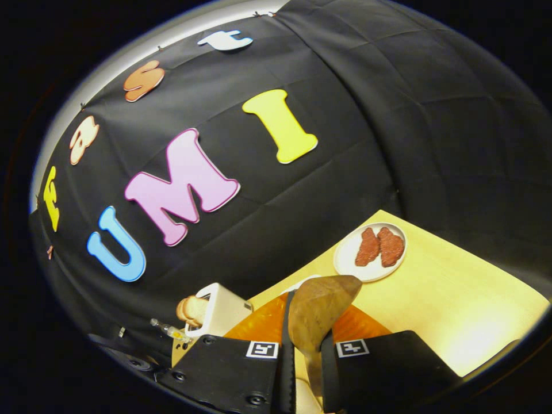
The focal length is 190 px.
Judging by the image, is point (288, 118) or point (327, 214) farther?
point (327, 214)

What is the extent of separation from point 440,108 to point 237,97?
2.528 feet

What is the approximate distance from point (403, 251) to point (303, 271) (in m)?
0.320

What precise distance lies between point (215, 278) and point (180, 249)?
185 mm

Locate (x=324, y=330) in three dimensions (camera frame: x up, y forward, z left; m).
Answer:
(-0.071, 0.072, -0.022)

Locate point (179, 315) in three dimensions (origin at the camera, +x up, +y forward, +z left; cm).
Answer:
(-31.2, 35.2, 26.9)

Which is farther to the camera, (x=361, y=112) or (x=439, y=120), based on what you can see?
(x=361, y=112)

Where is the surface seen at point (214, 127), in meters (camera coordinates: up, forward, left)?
(0.310, 0.562, 0.225)

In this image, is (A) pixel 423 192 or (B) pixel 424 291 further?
(A) pixel 423 192

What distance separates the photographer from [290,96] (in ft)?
1.949

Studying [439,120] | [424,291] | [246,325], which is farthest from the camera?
[439,120]

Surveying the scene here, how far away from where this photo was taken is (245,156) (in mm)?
605

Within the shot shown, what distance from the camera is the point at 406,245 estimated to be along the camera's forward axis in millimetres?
351

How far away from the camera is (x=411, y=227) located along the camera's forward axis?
0.414 metres

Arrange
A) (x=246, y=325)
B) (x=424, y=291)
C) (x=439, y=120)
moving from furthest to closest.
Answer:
(x=439, y=120) → (x=424, y=291) → (x=246, y=325)

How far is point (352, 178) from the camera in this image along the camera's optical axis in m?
0.709

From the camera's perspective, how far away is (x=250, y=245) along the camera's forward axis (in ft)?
2.165

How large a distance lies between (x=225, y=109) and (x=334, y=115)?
1.400ft

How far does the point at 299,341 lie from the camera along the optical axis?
0.068m

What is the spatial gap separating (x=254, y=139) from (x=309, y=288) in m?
0.607

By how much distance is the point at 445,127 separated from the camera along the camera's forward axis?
1.340 feet

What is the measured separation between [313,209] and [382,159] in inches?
17.32

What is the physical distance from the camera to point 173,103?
1.657 ft
